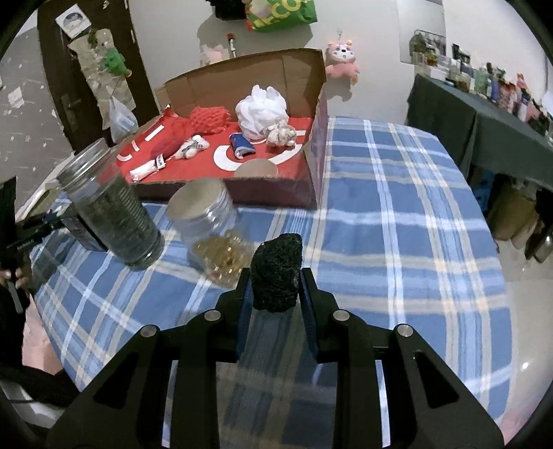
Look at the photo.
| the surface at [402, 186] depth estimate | 0.204 m |
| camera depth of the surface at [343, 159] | 0.259 m |
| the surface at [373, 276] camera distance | 0.144 m |
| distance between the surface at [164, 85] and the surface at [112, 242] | 0.415 m |
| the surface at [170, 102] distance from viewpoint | 0.405 m |
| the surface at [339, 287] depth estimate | 0.143 m |
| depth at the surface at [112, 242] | 0.153 m |
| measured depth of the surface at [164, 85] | 0.374 m |
